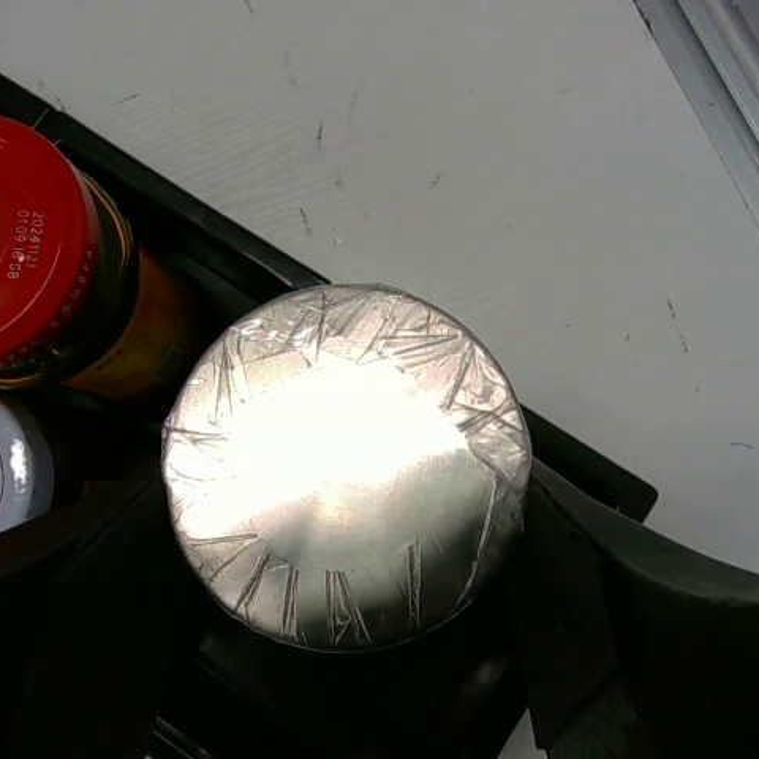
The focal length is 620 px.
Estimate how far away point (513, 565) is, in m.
0.129
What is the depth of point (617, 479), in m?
0.187
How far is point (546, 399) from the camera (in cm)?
27.0
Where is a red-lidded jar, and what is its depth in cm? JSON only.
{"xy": [16, 280], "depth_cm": 14.4}
